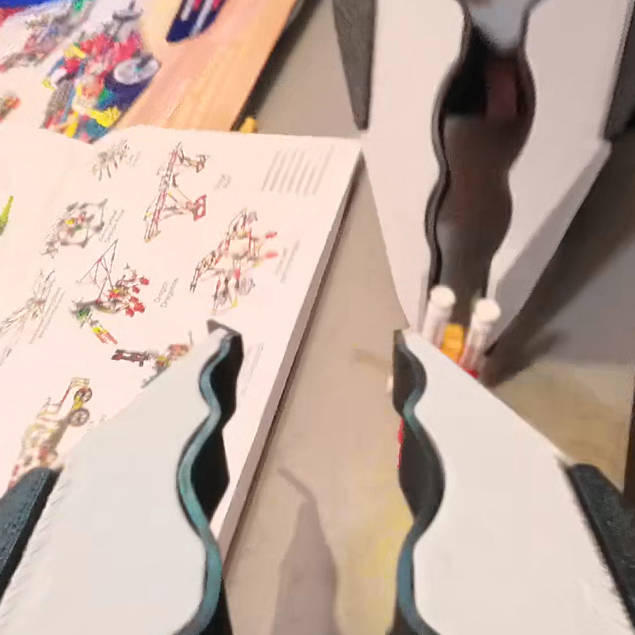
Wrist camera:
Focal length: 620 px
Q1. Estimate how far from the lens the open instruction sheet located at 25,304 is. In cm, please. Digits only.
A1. 26.4

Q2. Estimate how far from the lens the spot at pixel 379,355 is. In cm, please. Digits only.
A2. 21.7

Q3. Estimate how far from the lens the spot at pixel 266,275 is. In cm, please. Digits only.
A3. 24.2

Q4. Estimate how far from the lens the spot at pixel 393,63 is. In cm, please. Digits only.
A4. 18.7

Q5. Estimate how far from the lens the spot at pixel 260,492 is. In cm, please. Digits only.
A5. 19.5

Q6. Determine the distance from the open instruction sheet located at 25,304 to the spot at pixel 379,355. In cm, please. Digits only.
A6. 15.2

